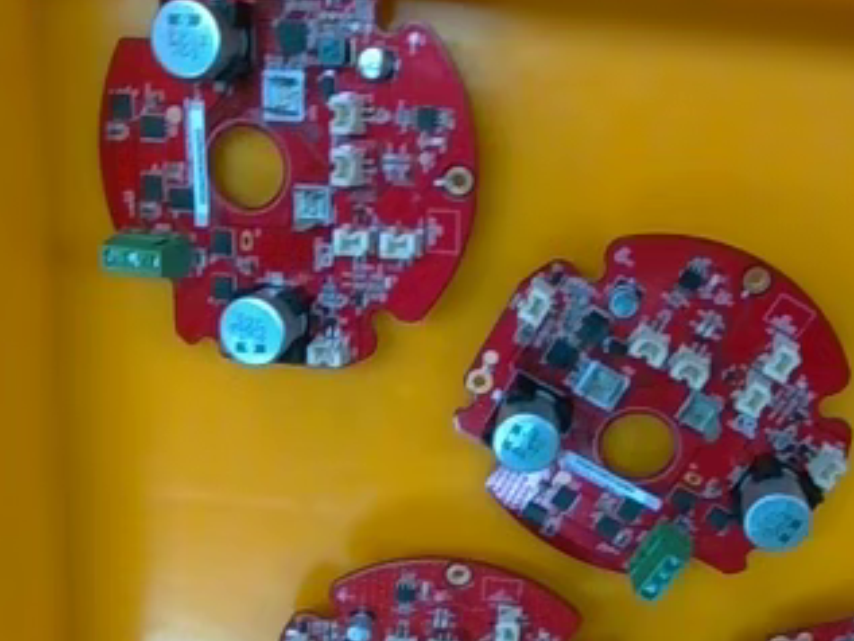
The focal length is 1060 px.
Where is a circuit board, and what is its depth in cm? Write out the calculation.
Location: (378, 160)
Edge pixels: (101, 161), (475, 161)
Size in pixels = 475 − 101 = 374 px
Actual size ≈ 9.0 cm
Depth = focal length × actual size ÷ size in pixels = 1060 × 9.0 ÷ 374 = 25.5 cm
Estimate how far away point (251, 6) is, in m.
0.23
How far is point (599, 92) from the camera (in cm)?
24.2
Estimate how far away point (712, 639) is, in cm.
29.1
